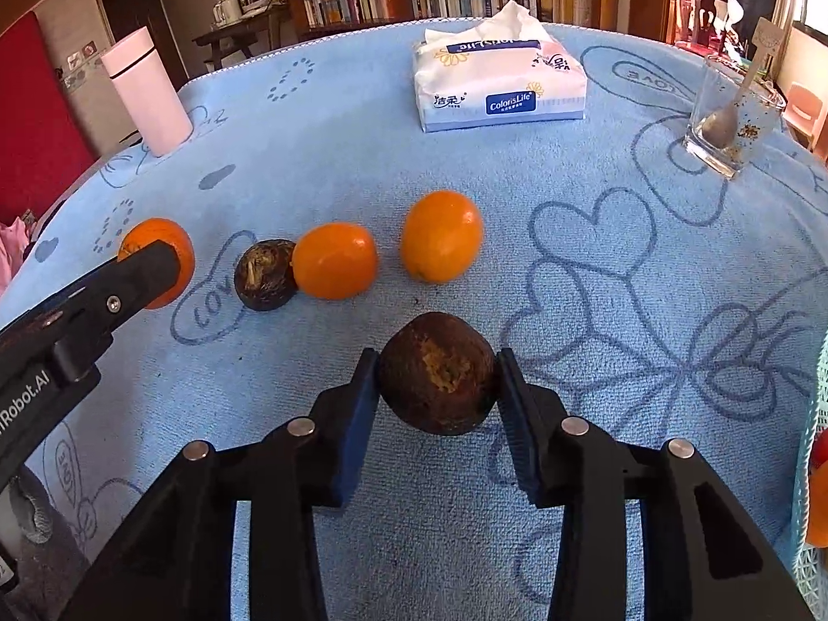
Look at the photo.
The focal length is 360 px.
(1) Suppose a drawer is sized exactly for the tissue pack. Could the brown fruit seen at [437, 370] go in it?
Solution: yes
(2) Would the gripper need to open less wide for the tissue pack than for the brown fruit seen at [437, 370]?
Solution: no
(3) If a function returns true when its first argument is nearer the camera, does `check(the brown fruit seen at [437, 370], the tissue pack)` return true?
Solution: yes
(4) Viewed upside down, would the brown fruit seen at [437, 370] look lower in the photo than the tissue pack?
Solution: no
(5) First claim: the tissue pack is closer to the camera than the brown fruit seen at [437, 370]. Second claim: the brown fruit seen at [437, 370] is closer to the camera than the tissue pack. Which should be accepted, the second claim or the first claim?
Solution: the second claim
